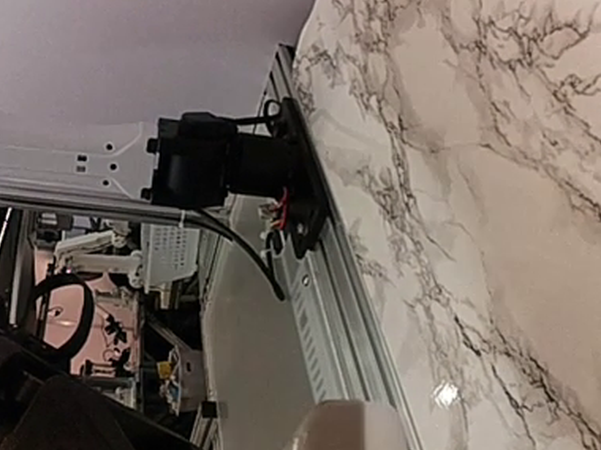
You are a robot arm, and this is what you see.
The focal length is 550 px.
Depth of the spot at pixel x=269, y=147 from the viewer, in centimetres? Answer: The depth is 52.3 centimetres.
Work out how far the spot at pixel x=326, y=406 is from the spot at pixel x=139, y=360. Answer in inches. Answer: Roughly 141.6 inches.
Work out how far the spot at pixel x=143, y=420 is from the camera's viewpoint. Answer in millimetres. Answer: 174 millimetres from the camera.
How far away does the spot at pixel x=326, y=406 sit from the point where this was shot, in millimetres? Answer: The camera is 76 millimetres from the spot at pixel x=326, y=406.
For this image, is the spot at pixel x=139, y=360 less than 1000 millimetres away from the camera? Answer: Nope.
